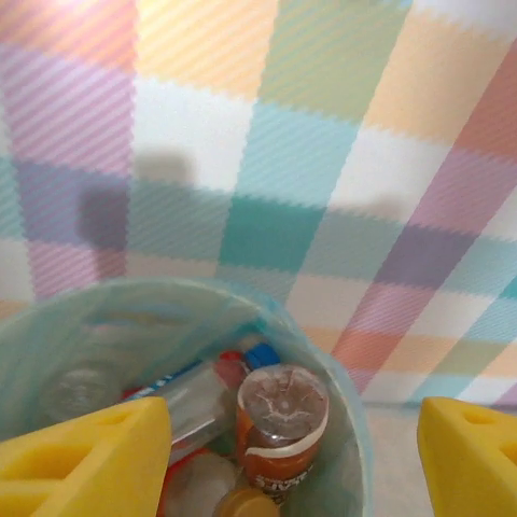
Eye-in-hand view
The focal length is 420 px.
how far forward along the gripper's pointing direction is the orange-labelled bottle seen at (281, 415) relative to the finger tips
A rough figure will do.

Roughly 0.12 m.

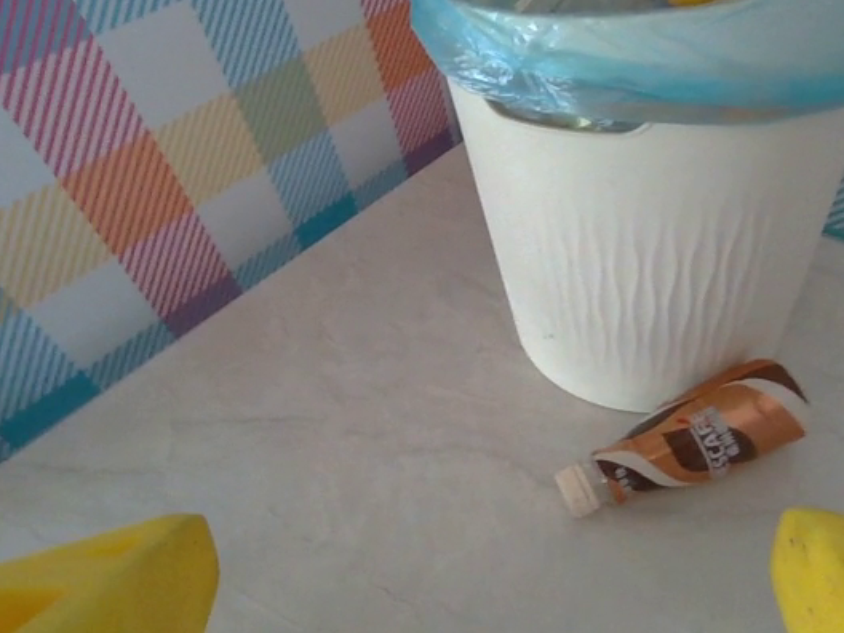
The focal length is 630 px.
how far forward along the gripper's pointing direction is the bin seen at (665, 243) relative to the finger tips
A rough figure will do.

Roughly 0.25 m.

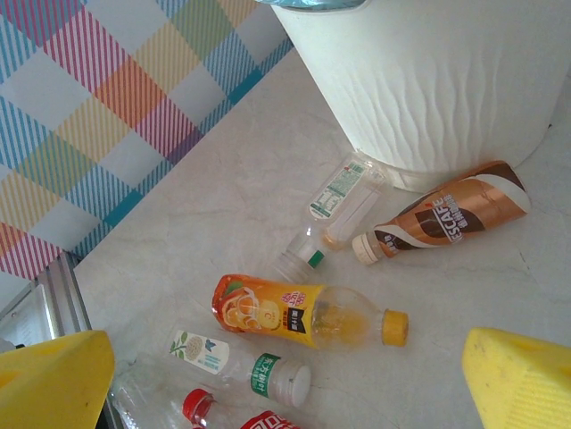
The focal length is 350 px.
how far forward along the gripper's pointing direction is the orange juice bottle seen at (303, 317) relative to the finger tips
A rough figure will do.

Roughly 0.18 m.

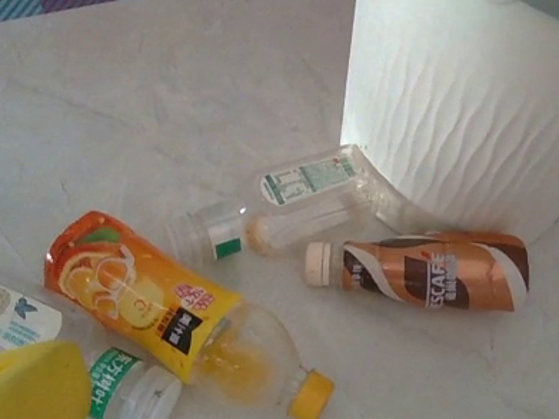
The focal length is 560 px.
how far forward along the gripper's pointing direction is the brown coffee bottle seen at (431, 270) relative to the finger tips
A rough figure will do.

Roughly 0.26 m.

